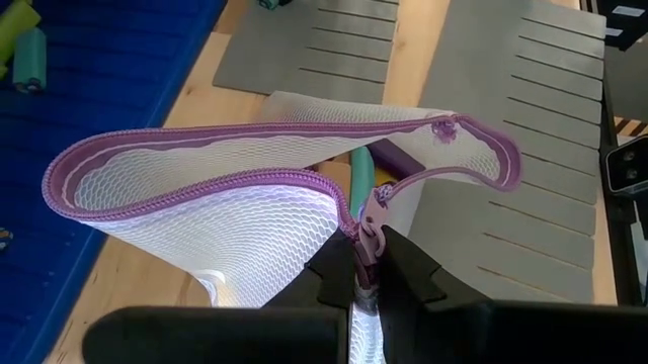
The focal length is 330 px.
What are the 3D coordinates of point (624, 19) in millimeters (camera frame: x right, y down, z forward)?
(561, -312, 614)

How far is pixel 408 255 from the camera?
0.267 feet

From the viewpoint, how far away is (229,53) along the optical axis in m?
0.377

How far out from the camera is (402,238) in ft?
0.306

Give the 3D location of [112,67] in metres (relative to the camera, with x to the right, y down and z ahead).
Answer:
(-0.227, -0.125, 0.344)

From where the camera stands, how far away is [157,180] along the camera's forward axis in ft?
0.503

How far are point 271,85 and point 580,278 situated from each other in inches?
13.92

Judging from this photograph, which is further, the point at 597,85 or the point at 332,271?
the point at 597,85

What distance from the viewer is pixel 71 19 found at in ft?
1.211

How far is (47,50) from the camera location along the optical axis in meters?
0.352

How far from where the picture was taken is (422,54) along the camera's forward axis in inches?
15.20

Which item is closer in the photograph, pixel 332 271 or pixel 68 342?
pixel 332 271

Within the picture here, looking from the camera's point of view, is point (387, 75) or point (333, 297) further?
point (387, 75)

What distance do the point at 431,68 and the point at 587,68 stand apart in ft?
0.619

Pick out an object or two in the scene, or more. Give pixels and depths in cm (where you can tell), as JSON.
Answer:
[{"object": "slider", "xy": [367, 228], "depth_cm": 10.0}, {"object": "white mesh bag", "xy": [233, 218]}]

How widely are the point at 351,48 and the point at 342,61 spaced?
23mm

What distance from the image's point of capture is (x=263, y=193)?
0.417 feet

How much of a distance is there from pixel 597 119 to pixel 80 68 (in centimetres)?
56.1
